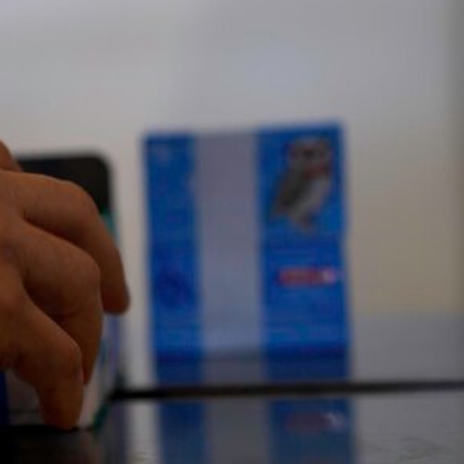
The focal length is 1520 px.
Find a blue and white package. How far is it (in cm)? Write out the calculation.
Location: (246, 240)
Edge pixels: (243, 351), (251, 130)
Size in pixels = √((251 − 243)² + (351 − 130)²) = 221 px
Real size ≈ 11.0 cm
Depth = focal length × real size ÷ size in pixels = 1520 × 11.0 ÷ 221 = 75.7 cm
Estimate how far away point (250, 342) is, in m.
0.774
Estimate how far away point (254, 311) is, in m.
0.768
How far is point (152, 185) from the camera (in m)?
0.756
